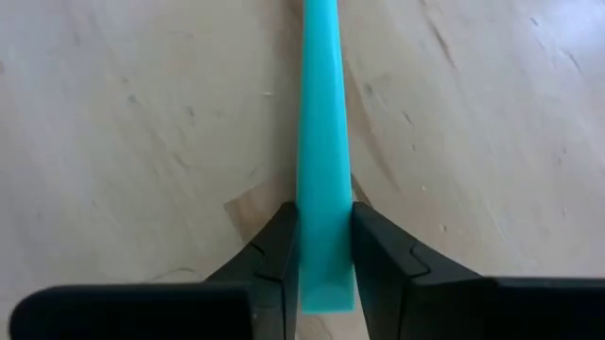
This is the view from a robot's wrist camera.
Input: Need depth of the handle at (321,142) from the camera. [cm] Return JSON.
Output: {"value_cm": 9.3}
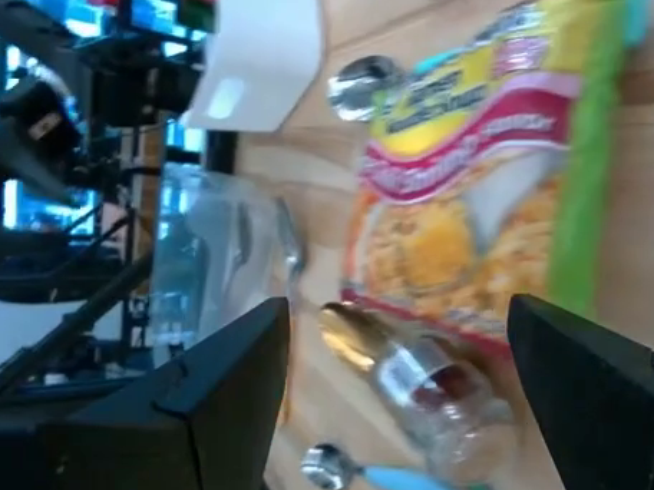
Input: Need depth of the ramen packet at (482,202) from the camera. [cm] Return JSON.
Output: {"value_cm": 14.3}
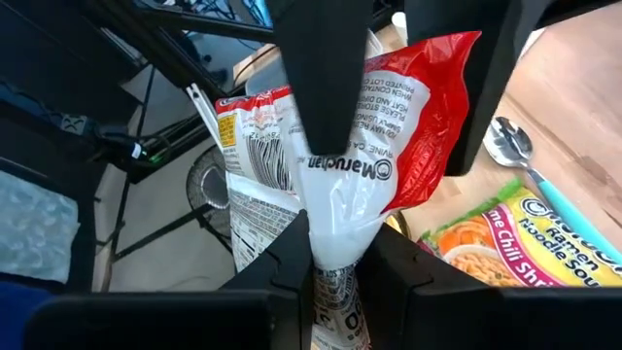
Input: Need depth of pixel (21,31) from the camera. [cm] Return JSON.
Output: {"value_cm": 243.0}
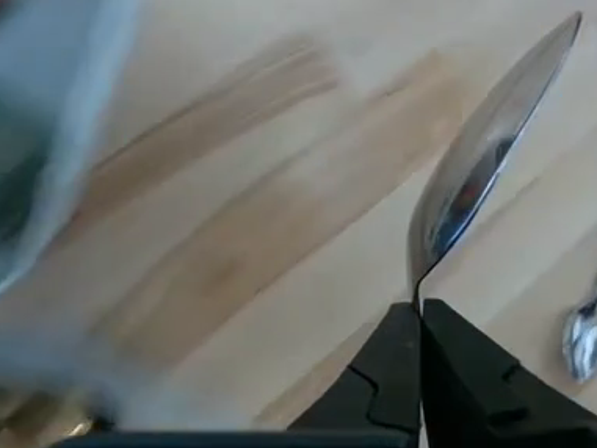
Input: Need depth of the metal spoon at (488,152) from the camera. [cm] Return JSON.
Output: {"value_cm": 9.7}
